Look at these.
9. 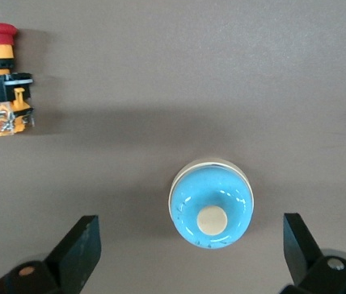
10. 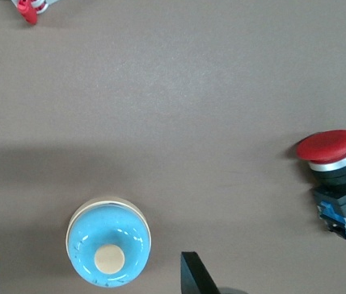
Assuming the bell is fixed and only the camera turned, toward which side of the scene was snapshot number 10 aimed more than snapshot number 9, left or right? right
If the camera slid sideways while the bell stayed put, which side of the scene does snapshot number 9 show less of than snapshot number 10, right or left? right
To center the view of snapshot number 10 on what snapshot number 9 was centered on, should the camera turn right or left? left
